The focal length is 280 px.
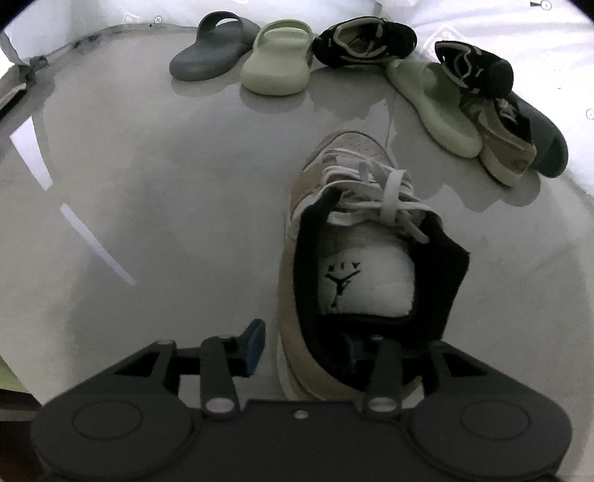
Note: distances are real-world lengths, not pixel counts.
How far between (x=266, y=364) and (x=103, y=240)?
0.178 meters

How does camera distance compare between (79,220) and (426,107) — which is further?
(426,107)

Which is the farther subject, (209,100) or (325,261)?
(209,100)

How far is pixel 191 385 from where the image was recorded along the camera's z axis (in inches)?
6.52

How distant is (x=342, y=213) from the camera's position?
144 millimetres

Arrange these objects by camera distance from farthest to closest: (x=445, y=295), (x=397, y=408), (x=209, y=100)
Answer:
1. (x=209, y=100)
2. (x=445, y=295)
3. (x=397, y=408)

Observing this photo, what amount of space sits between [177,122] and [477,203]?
1.264 feet

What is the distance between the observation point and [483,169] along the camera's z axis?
33.9cm

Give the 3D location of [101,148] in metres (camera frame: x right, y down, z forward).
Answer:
(-0.243, -0.131, 0.248)

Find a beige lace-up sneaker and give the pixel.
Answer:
(334, 230)

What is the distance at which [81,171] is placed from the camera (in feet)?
0.751

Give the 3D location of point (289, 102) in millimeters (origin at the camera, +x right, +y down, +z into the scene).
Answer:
(-19, -203, 323)

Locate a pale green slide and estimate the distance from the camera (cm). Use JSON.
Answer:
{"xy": [277, 59], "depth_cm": 32.8}

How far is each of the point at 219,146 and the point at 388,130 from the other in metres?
0.218

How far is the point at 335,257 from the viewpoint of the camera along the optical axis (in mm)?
137

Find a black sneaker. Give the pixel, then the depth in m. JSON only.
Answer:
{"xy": [364, 39], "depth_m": 0.348}

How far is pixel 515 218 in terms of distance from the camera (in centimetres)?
30.5

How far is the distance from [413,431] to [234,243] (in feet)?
0.641

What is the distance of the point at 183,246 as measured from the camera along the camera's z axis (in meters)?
0.211

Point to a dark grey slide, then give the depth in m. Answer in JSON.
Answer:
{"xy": [214, 46], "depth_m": 0.335}

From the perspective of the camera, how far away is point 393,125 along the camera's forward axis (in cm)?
33.8
